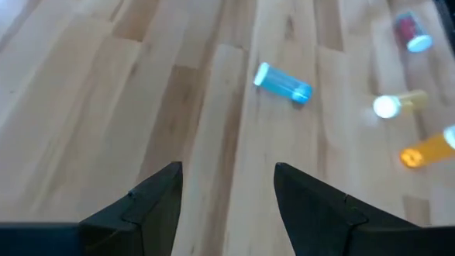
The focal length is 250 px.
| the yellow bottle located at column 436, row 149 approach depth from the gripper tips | 13.4 cm |
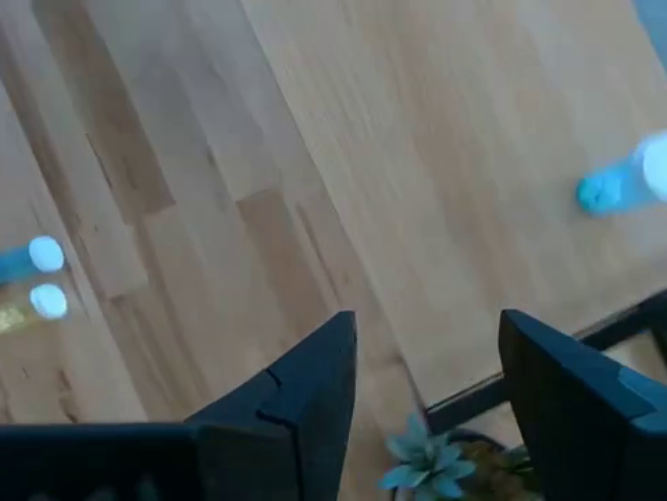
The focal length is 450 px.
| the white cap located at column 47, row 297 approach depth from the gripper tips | 21.0 cm |
